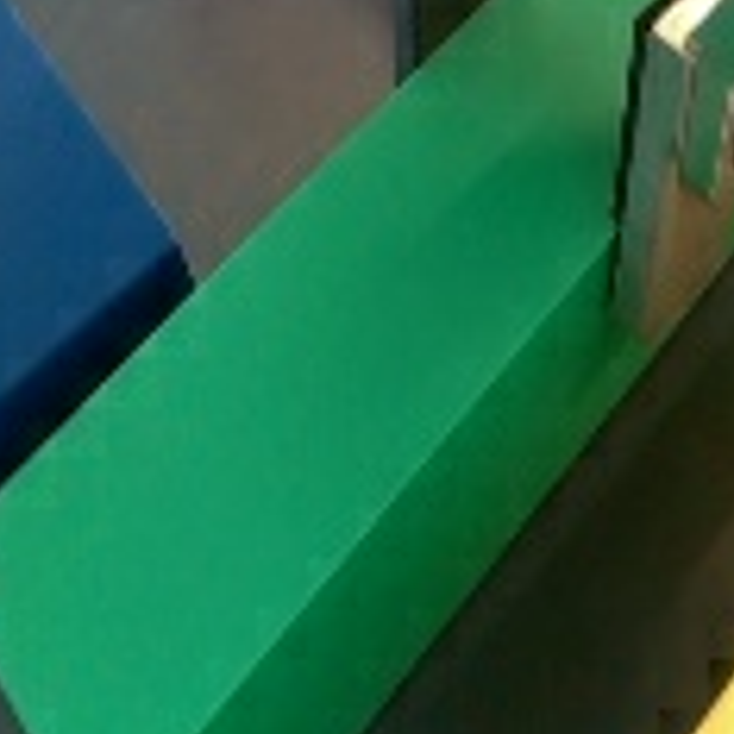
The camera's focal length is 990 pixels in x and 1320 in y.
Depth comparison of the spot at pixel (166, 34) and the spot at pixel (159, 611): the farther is the spot at pixel (166, 34).
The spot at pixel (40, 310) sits 5.5 inches from the camera.
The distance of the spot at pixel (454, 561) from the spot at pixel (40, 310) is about 2.4 inches.
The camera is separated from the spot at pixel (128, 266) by 5.5 inches.
